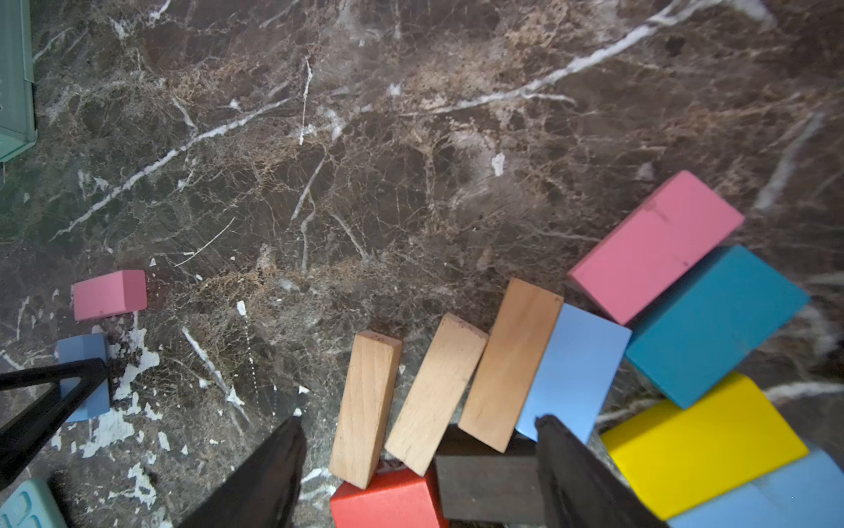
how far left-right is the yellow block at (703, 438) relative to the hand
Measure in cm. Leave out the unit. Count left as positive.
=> -11.4
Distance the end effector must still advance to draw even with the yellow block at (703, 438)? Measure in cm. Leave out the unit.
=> 1.6
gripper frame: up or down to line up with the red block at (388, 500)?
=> down
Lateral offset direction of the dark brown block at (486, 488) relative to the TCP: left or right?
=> right
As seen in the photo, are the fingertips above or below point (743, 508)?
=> above
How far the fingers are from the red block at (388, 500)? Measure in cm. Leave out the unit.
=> 9.0
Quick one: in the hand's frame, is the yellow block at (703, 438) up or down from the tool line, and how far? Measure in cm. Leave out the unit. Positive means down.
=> 2.4
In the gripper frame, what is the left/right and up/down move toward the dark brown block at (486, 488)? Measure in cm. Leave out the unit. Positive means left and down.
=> -3.2, 6.7
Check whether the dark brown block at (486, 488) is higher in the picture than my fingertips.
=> no
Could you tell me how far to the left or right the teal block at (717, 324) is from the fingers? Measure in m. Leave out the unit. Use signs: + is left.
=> -0.120
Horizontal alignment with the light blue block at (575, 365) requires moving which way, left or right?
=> right
